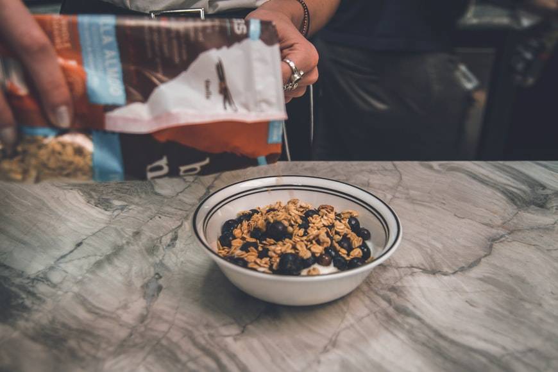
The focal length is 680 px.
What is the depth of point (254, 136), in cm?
48.8
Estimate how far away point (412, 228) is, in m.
0.625
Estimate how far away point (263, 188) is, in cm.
59.8
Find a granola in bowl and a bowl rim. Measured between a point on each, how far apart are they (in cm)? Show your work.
Granola in bowl: at (295, 240), depth ≈ 53.4 cm
Bowl rim: at (301, 278), depth ≈ 47.5 cm
Difference across the image ≈ 2.2 cm
Depth difference = 53.4 - 47.5 = 5.9 cm
Distance = √(difference across the image² + depth difference²) = √(2.2² + 5.9²) = 6.3 cm
